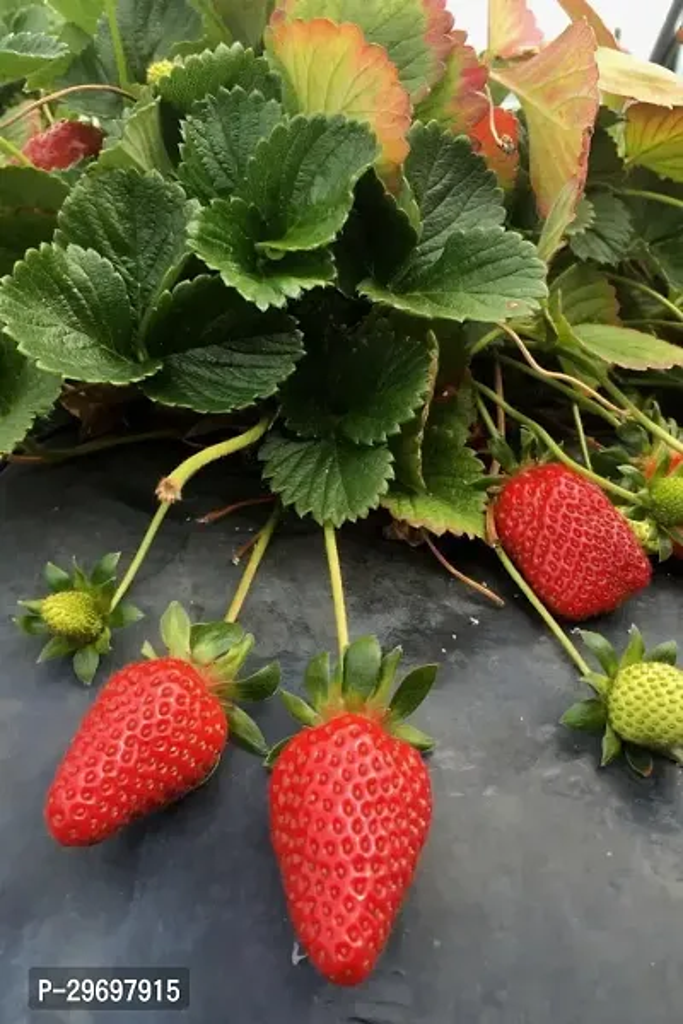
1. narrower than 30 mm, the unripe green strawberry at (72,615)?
yep
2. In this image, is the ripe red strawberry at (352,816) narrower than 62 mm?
yep
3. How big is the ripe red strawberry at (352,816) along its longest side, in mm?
63 mm
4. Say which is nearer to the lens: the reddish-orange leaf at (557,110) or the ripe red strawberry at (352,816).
the ripe red strawberry
